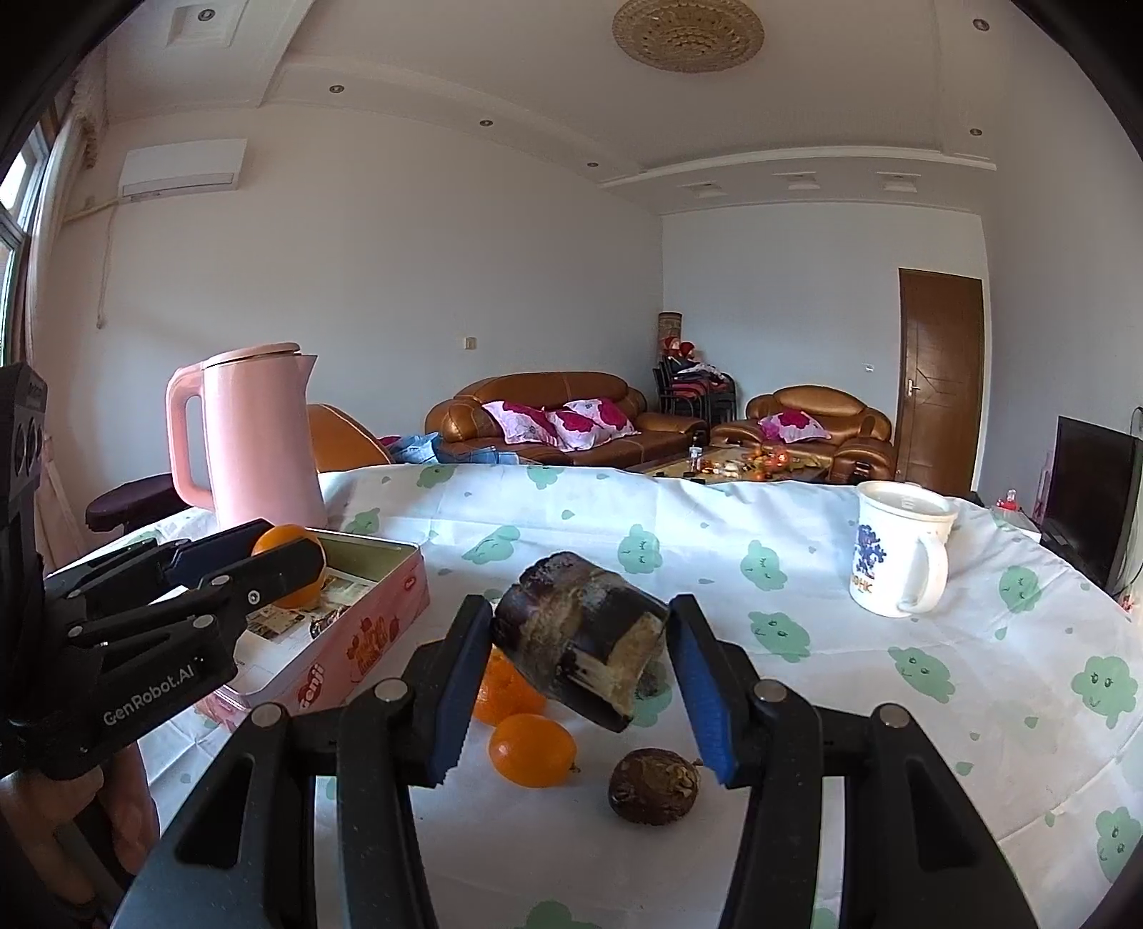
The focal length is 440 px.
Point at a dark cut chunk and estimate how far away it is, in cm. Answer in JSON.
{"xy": [583, 637], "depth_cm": 9.9}
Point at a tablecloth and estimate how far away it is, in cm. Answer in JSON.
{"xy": [786, 572], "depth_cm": 38.2}
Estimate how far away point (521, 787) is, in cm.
17.3
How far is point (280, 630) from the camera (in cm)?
27.2
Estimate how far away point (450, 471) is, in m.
0.52
